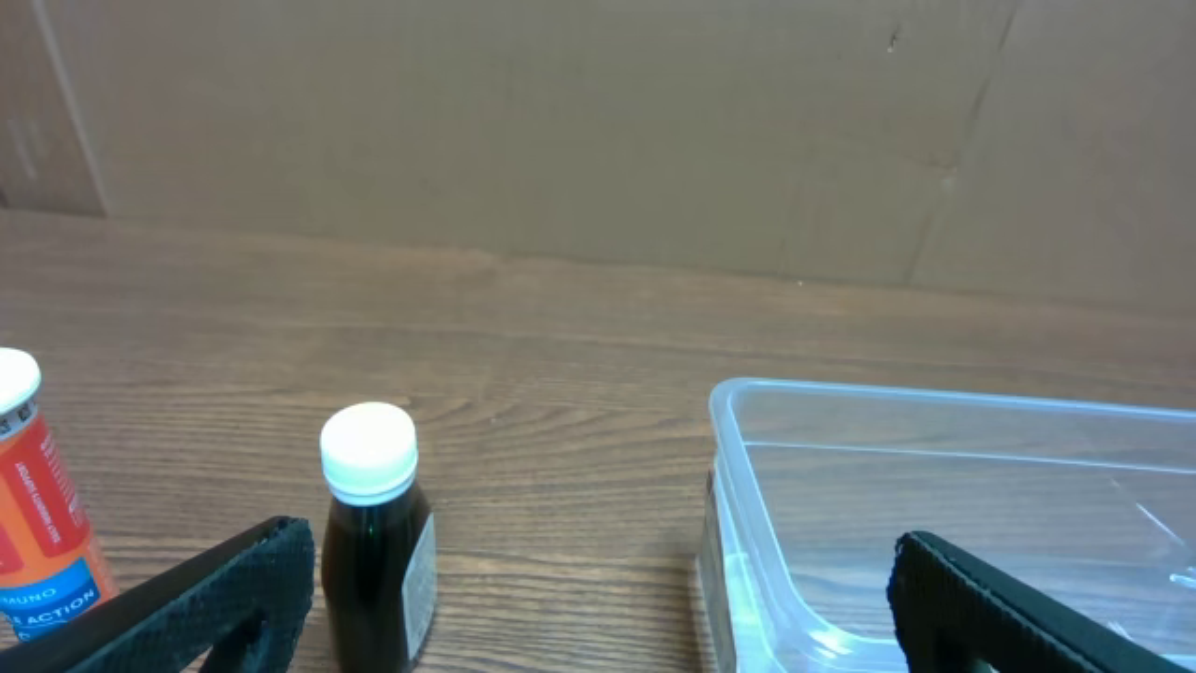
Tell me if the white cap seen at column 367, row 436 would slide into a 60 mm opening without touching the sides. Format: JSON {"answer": true}
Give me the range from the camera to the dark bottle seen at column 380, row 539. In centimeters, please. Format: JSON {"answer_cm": 19.9}
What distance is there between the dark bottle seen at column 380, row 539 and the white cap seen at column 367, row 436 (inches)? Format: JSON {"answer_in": 1.3}
